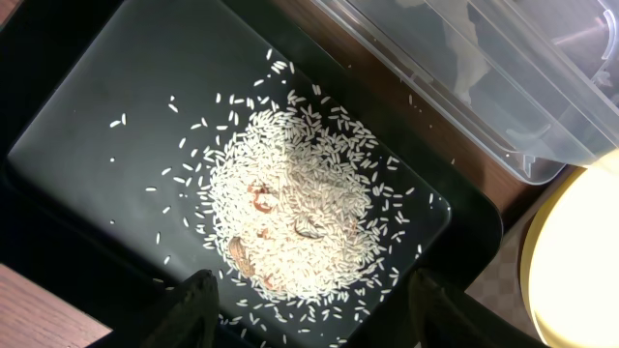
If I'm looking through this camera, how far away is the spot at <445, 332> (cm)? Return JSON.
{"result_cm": 7.6}
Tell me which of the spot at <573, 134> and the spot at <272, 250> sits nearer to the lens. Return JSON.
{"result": "spot at <573, 134>"}
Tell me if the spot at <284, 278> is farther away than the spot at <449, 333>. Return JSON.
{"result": true}
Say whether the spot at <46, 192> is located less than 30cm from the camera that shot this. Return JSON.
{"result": true}
